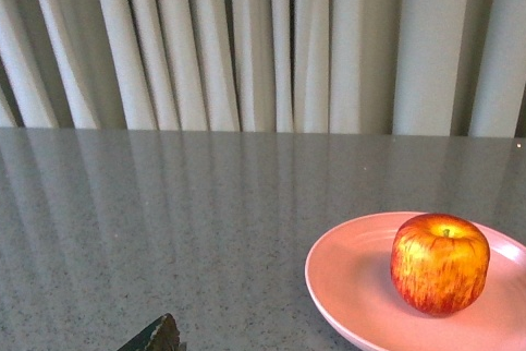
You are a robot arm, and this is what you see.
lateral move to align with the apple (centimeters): 7.5 right
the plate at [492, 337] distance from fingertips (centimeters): 24.2
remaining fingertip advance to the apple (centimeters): 16.3
